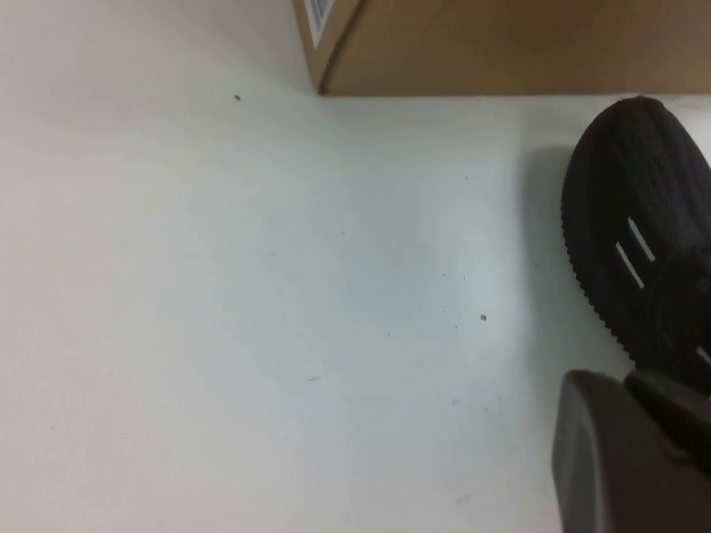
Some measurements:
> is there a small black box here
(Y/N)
N
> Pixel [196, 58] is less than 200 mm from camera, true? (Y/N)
N
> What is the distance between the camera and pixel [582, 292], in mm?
359
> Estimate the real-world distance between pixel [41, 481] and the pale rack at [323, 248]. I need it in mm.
not in the image
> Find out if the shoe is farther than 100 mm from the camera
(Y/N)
Y
